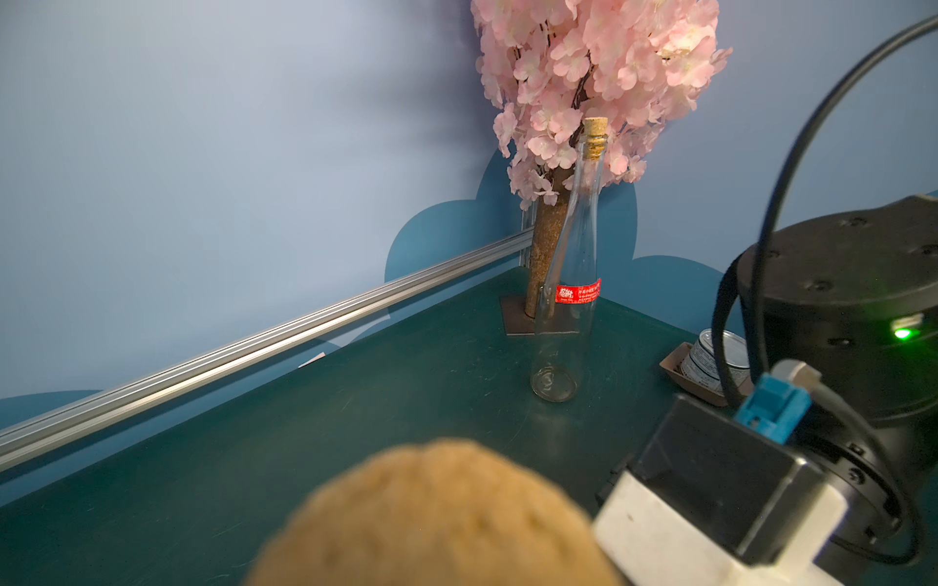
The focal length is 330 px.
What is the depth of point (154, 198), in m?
0.386
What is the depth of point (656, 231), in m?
0.656
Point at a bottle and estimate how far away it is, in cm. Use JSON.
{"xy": [571, 283], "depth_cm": 39.6}
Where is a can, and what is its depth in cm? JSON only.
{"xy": [698, 367], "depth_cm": 48.3}
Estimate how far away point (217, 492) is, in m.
0.379
